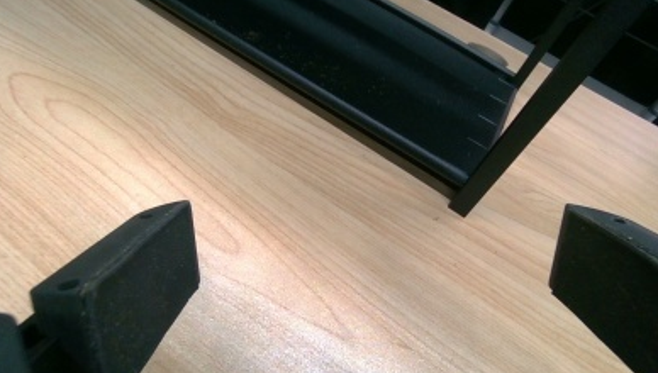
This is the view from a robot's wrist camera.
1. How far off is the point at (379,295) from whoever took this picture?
0.184 m
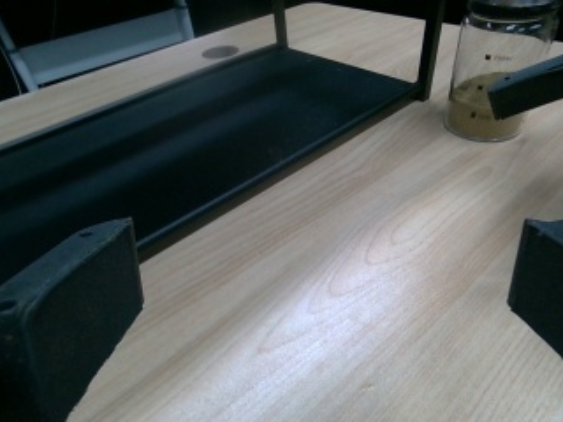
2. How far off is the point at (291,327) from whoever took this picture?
0.166 m
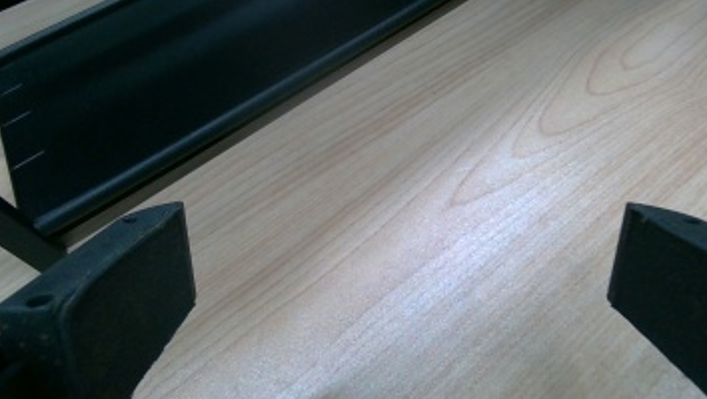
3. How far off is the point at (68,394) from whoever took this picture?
0.061 m
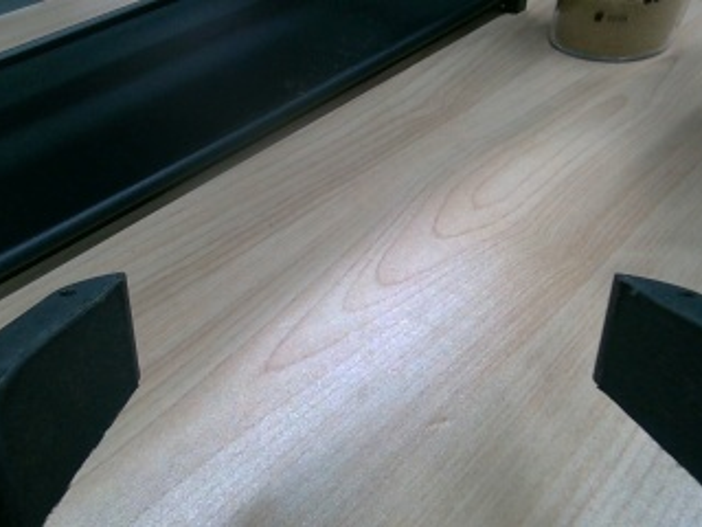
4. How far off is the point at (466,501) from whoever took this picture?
0.105 m
